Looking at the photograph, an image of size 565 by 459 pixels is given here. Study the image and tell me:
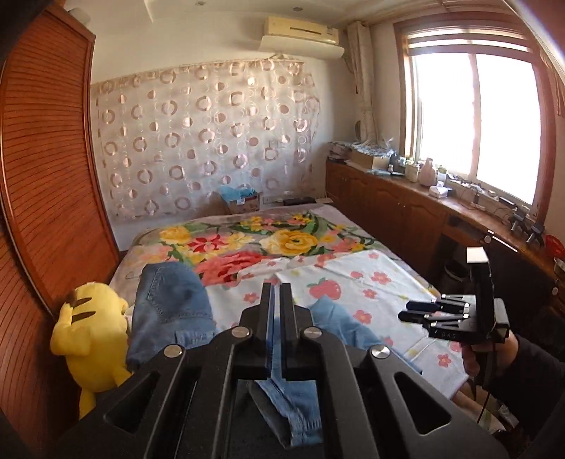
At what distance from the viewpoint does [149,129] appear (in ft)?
4.91

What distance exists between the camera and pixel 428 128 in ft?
4.44

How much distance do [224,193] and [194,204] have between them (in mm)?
309

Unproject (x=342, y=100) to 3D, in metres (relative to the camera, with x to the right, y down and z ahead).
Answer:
(0.702, -1.485, 1.949)

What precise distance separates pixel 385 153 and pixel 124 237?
2602 millimetres

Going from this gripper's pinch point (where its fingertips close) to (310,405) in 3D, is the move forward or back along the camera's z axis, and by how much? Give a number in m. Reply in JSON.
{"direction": "forward", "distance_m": 0.102}

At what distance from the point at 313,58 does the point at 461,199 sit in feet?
6.18

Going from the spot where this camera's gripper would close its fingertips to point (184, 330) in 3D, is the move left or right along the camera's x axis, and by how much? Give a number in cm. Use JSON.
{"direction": "left", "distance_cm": 15.2}

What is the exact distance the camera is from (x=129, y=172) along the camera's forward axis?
5.215ft

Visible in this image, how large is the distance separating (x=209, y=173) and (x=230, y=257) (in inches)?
45.30

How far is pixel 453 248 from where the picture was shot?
119.0cm

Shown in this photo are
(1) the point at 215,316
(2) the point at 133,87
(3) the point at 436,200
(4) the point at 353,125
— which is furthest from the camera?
(4) the point at 353,125

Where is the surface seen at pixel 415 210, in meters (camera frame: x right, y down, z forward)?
(0.957, -0.187, 1.290)

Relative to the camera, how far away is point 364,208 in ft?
5.99

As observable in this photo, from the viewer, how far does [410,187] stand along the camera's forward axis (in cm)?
134.6

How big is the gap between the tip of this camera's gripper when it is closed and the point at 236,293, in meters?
0.37

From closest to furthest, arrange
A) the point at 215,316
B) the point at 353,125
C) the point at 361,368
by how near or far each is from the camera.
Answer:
the point at 361,368
the point at 215,316
the point at 353,125

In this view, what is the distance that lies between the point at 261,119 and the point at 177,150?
0.82m

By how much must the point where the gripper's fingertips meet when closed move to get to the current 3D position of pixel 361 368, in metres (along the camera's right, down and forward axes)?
(0.030, 0.012, -0.067)

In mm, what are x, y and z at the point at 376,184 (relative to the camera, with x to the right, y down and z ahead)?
(803, -436, 1610)

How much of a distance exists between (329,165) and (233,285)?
2.00 metres

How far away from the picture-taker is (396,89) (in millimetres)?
1441

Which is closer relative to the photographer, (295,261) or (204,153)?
(295,261)

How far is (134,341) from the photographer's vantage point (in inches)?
11.30

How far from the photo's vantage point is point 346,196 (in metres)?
2.03

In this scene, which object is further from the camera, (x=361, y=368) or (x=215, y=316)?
(x=215, y=316)

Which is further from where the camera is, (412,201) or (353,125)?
(353,125)
